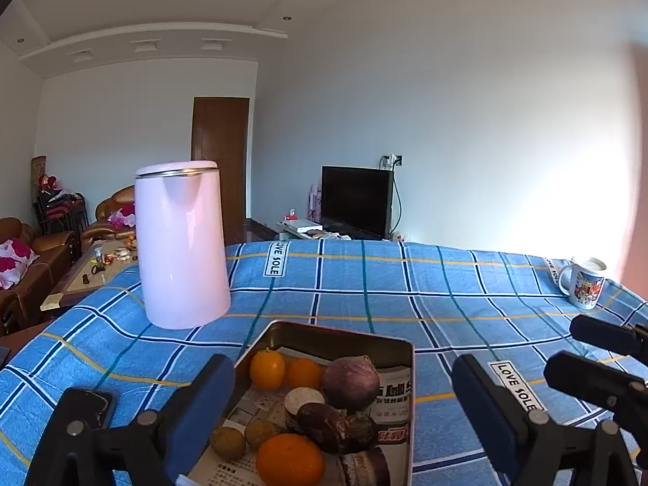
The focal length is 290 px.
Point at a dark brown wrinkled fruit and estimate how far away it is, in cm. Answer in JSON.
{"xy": [350, 386], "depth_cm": 22.0}
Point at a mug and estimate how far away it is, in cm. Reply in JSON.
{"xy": [583, 288], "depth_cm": 44.7}
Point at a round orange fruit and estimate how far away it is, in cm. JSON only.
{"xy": [288, 462], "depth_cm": 15.3}
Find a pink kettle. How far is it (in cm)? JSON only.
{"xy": [178, 203], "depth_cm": 29.3}
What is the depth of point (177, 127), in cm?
320.8
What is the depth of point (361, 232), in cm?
197.3
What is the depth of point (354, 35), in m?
1.800
